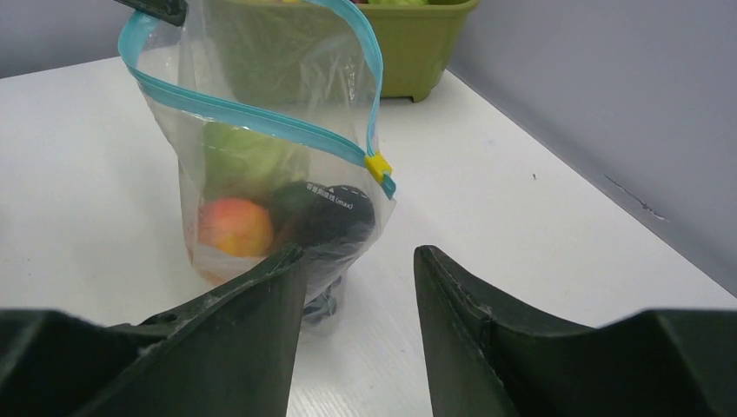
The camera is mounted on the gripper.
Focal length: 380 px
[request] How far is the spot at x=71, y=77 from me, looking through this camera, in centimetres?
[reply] The depth is 55.1 cm.
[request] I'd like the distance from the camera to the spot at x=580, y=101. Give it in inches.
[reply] Roughly 22.1 in from the viewpoint.
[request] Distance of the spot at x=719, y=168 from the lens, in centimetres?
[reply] I'd say 45.9 cm.
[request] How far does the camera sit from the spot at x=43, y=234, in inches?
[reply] I'd say 15.5 in.
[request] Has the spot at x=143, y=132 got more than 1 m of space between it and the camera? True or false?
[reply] False
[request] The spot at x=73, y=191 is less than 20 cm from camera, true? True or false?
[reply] False
